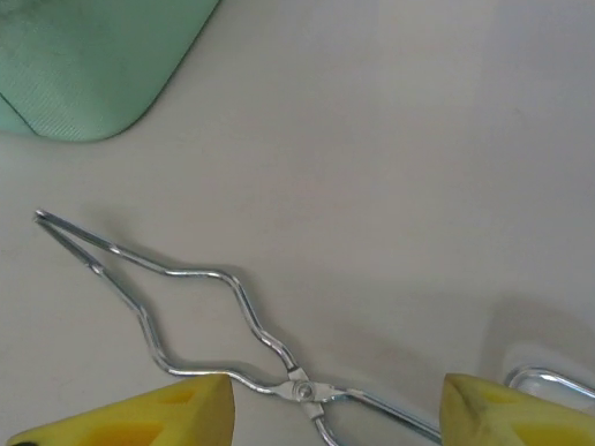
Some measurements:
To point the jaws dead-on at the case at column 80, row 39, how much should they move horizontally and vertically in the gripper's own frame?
left by 10.9 centimeters and up by 6.1 centimeters
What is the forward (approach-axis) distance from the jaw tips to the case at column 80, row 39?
13.7 centimeters
